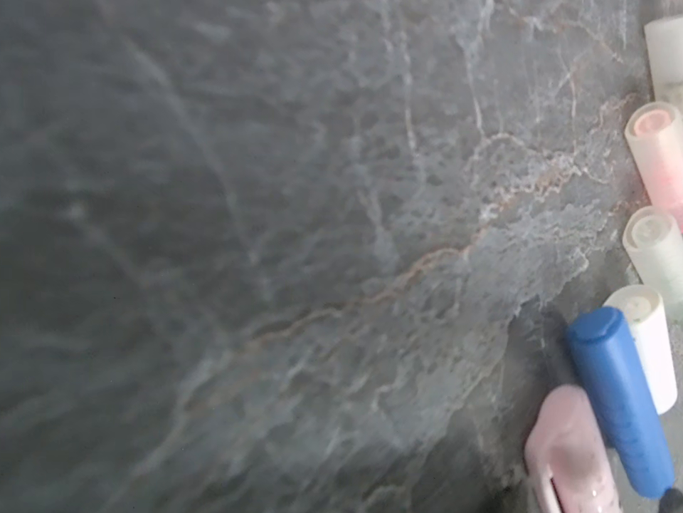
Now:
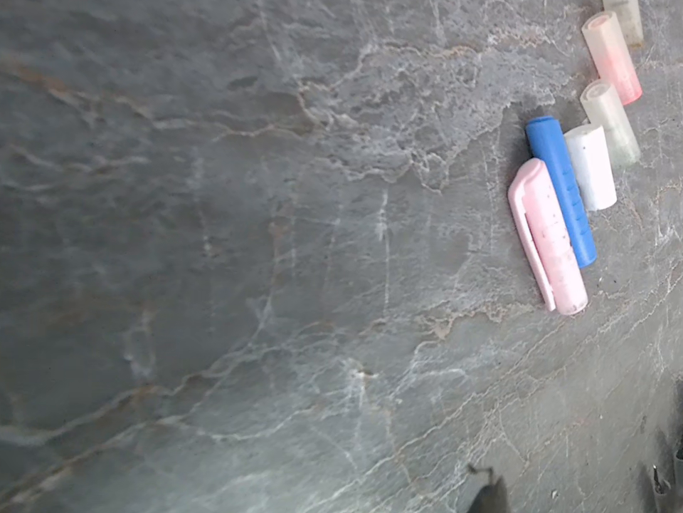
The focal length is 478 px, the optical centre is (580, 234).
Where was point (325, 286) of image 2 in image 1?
out of view
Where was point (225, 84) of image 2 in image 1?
out of view
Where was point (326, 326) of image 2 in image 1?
out of view
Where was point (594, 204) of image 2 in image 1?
[647, 406]
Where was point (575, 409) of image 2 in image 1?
out of view
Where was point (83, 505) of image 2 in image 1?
out of view
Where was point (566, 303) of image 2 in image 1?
out of view
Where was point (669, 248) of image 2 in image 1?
out of view
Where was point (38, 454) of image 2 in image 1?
out of view
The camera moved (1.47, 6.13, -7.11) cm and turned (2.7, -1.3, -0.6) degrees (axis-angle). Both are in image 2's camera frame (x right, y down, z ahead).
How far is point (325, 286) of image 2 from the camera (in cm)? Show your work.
In image 1: out of view, so can't triangulate
Depth by eye: about 11.7 cm
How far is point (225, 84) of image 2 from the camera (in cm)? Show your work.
In image 1: out of view, so can't triangulate
Depth by eye: about 9.8 cm
